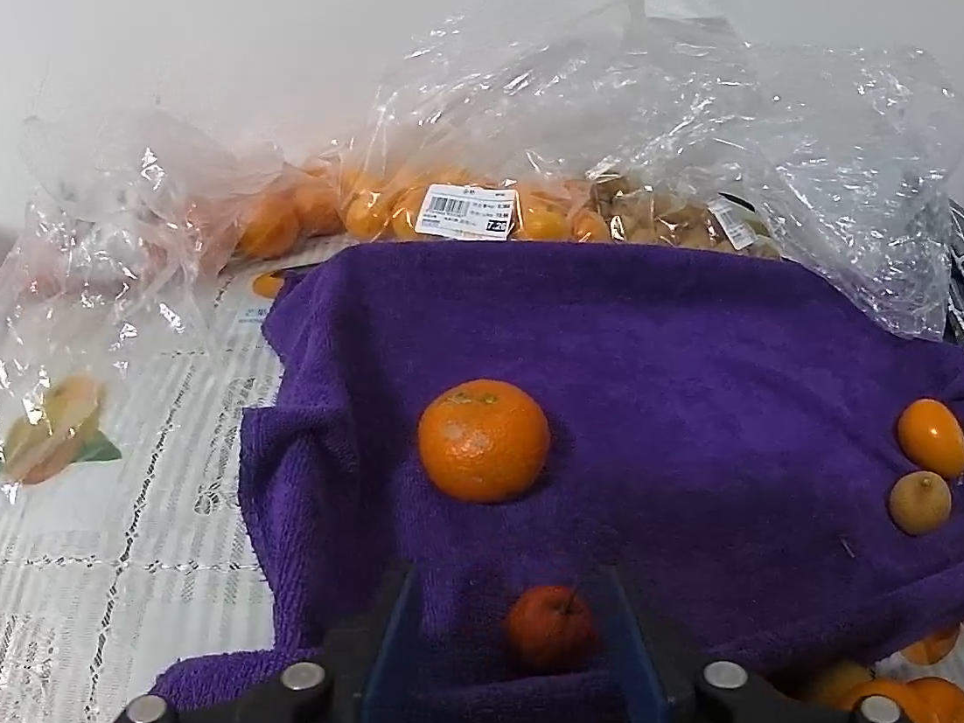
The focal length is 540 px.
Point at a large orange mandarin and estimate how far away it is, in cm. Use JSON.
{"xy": [485, 435], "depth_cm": 15.9}
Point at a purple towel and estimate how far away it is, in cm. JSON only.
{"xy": [723, 404], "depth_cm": 22.5}
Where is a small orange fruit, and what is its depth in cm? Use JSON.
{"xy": [932, 440], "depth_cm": 19.3}
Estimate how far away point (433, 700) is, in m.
0.10
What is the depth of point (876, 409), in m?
0.23
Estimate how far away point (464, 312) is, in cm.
24.2
